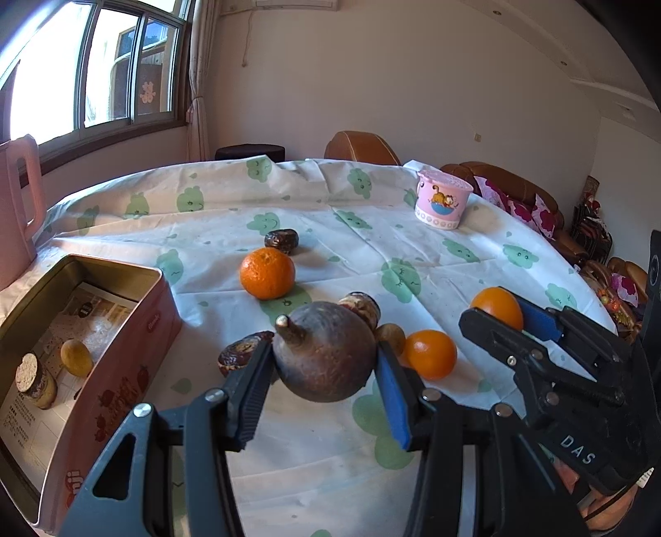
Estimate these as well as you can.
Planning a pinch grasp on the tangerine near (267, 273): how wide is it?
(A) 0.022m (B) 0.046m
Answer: (B) 0.046m
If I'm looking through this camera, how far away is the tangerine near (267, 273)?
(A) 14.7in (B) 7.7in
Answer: (B) 7.7in
